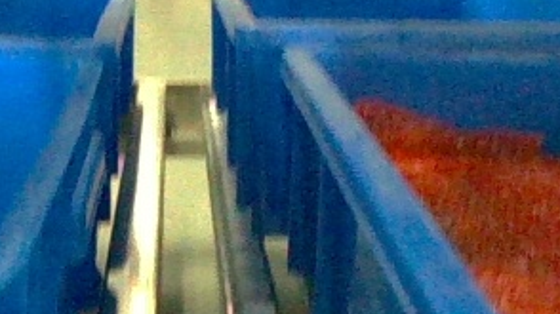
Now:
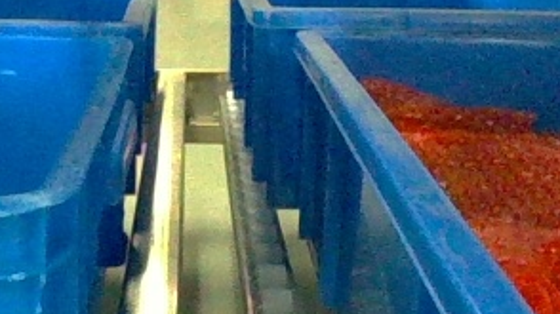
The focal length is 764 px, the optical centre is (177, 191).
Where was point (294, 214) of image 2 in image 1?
[282, 242]
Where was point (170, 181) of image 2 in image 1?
[149, 207]
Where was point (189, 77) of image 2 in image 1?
[170, 88]
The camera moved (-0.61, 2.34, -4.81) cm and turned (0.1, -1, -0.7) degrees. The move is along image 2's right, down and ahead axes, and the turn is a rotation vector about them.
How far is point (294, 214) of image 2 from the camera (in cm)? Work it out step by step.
Same point in image 1: (282, 242)
Lens distortion: small
With the camera's turn undone = (282, 242) rotated by (-0.1, 1, 0.7) degrees = (295, 245)
Shift in y = 245 - 214 = 31 px
Pixels from centre = 245 - 191 = 54 px
Depth = (focal length * move down - pixels from centre * move ahead) / shift = (764 * 2.34 - 54 * (-4.81)) / 31 = (1787.76 - (-259.74)) / 31 = 2047.5 / 31 = 66.0 cm
